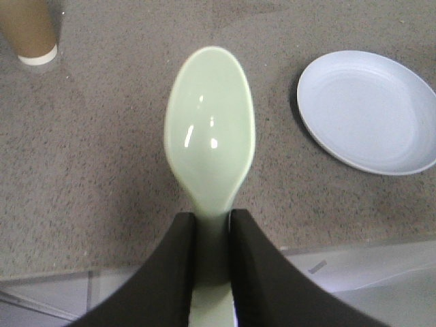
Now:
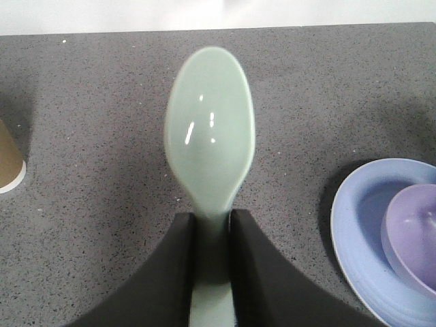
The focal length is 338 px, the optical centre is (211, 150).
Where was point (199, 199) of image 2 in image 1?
moved
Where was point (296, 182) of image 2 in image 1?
[273, 70]
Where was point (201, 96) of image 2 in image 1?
moved
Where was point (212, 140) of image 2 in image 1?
moved
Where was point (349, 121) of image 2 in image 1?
[322, 31]
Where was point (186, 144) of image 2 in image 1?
moved
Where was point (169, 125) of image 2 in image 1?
moved
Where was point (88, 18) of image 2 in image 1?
out of view
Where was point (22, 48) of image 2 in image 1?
out of view
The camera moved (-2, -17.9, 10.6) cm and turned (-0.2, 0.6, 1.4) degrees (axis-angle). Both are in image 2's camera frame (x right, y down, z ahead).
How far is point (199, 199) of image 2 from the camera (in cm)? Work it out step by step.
In image 1: it moved, so can't triangulate
Depth ≈ 11.7 cm
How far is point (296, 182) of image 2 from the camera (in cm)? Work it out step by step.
In image 1: (273, 70)
Lens distortion: small
Without the rotation = (273, 70) rotated by (0.2, -0.6, -1.4) degrees = (267, 67)
Shift in y = 67 − 182 = -115 px
Pixels from centre = 67 − 150 = -83 px
Depth = (focal length × move down − pixels from centre × move ahead) ÷ shift = (338 × (-17.9) − (-83) × 10.6) ÷ (-115) = (-6050.2 − (-879.8)) ÷ (-115) = -5170.4 ÷ (-115) = 45.0 cm
